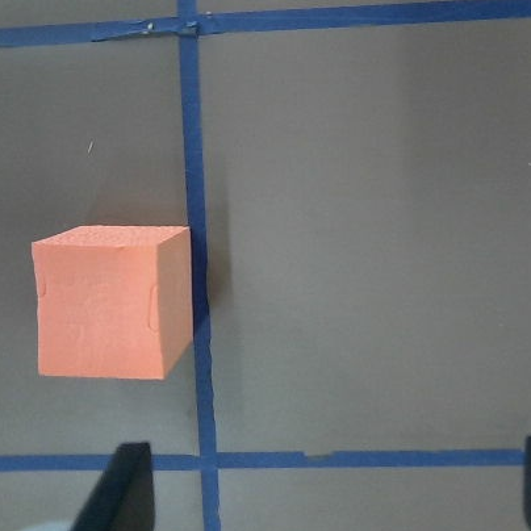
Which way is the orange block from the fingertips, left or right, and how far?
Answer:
left 89 millimetres
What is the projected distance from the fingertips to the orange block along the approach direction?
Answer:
111 millimetres
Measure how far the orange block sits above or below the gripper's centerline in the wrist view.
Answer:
up 15 millimetres
